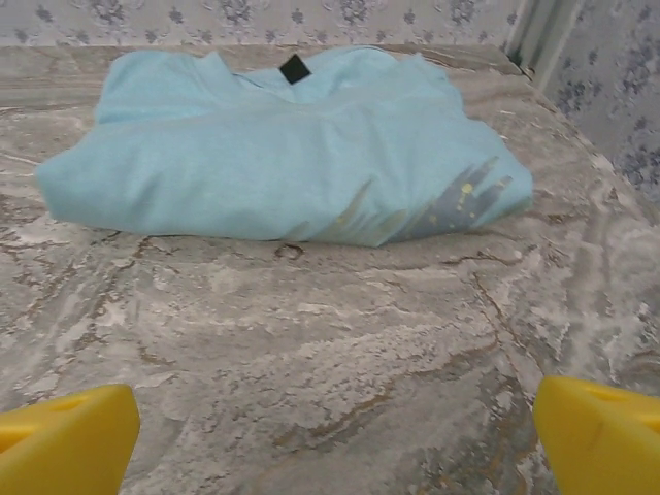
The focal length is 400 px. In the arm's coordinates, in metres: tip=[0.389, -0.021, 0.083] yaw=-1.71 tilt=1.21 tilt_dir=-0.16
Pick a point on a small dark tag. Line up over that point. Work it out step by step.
Small dark tag: at (295, 69)
Spot straight below the gripper: (326, 479)
Error right in the picture ≈ -0.022 m
Error up in the picture ≈ 0.229 m
Picture right, in the arm's axes = (cos(yaw), sin(yaw)) = (cos(-1.71), sin(-1.71)) = (-0.139, -0.990)
Picture up, in the arm's axes = (-sin(yaw), cos(yaw)) = (0.990, -0.139)
Move = error right × picture right + error up × picture up = -0.022 × (-0.139, -0.990) + 0.229 × (0.990, -0.139) = (0.230, -0.010) m
Target = tip + move = (0.389, -0.021) + (0.230, -0.010) = (0.619, -0.031) m
Distance to move = √(0.230² + (-0.010)²) = 0.230 m
Lined up already (within 0.02 m)? 0.230 ≥ 0.02, so no
